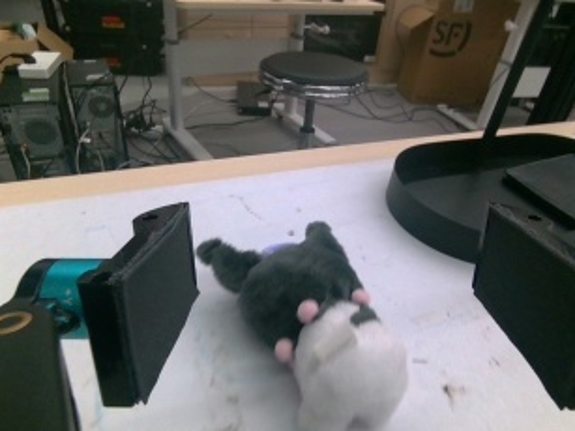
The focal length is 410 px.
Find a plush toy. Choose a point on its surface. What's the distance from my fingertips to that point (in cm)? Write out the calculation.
Where the fingertips would meet: pixel (334, 251), depth ~ 11.4 cm
Plush toy: pixel (304, 298), depth ~ 19.7 cm
Forward = object depth - fingertip depth = 19.7 - 11.4 = 8.3 cm
Right of the fingertips ~ -0.7 cm
Down from the fingertips ~ 2.8 cm
Distance = sqrt(forward**2 + right**2 + down**2) = sqrt(8.3**2 + (-0.7)**2 + 2.8**2) = 8.8 cm
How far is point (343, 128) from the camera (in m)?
2.143
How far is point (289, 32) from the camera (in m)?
1.840
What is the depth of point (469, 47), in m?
2.478
